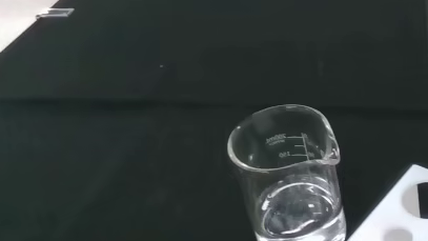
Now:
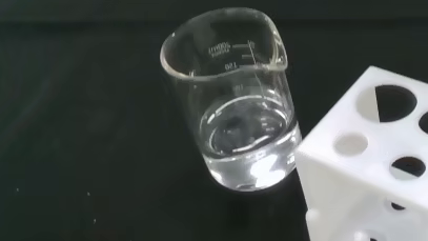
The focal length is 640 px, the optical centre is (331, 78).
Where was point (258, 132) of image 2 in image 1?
[306, 215]
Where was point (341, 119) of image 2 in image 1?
[388, 213]
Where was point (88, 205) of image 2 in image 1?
out of view
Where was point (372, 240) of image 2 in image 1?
out of view
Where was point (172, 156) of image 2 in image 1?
[226, 233]
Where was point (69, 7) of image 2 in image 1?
[131, 87]
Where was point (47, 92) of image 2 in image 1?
[112, 167]
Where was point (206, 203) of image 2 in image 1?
out of view
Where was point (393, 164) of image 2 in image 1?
out of view
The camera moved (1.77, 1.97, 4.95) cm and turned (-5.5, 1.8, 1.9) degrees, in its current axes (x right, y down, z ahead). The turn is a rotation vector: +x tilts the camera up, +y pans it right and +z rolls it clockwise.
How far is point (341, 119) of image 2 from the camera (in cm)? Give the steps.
Same point in image 1: (388, 213)
Lens distortion: small
With the camera's turn undone = (388, 213) rotated by (5.5, -1.8, -1.9) degrees = (370, 148)
Shift in x = 370 - 341 = 29 px
Pixels from centre = 370 - 331 = 39 px
Depth = (focal length · move right - pixels from centre · move ahead) / shift = (640 · 1.77 - 39 · 4.95) / 29 = (1132.8 - 193.05) / 29 = 939.75 / 29 = 32.4 cm
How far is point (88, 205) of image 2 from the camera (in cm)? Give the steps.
Same point in image 1: out of view, so can't triangulate
Estimated depth ≈ 41.9 cm
